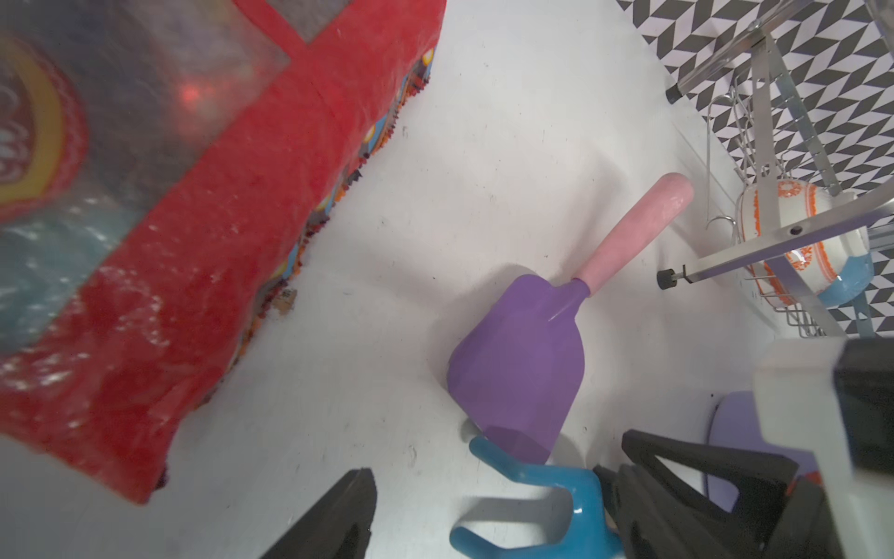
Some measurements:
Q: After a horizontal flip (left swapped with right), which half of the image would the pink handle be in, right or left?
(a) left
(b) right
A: (a)
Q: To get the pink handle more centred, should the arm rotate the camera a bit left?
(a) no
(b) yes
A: (a)
